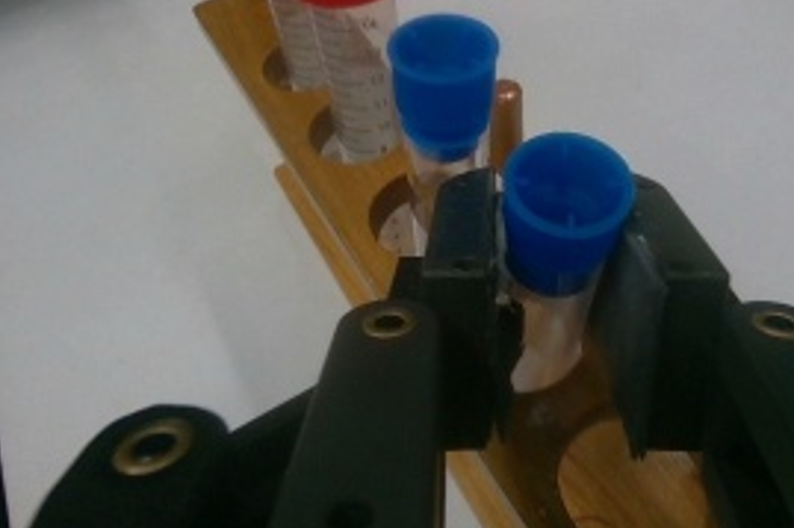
I'm curious how wide the blue cap at pixel (444, 48) is. In mm, please.
approximately 12 mm
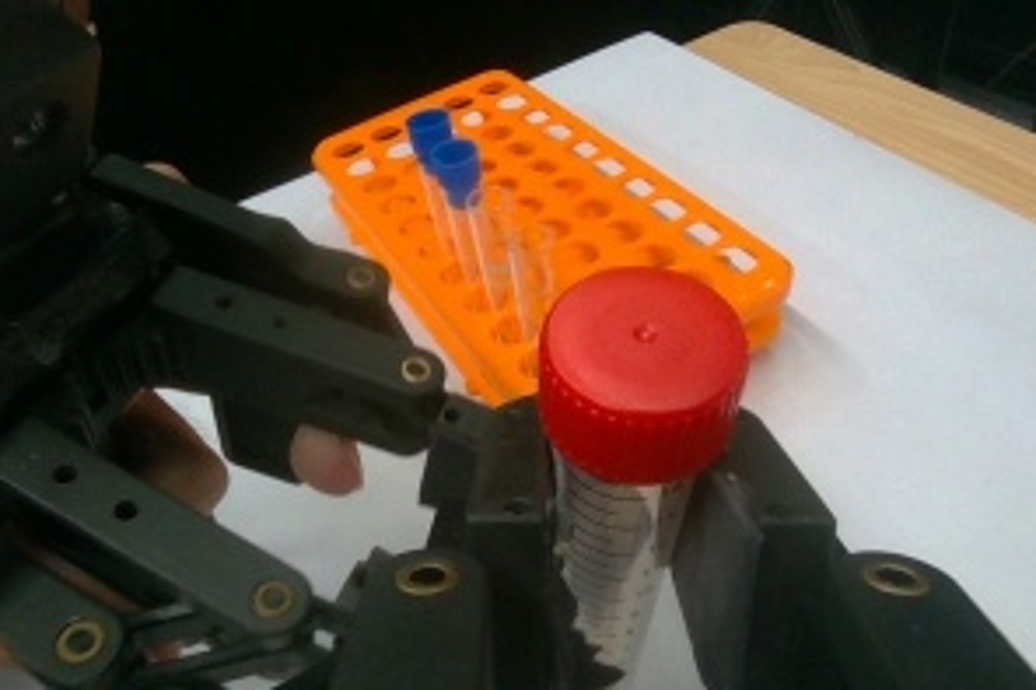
I'm curious how wide the red cap is. In mm, please.
approximately 21 mm
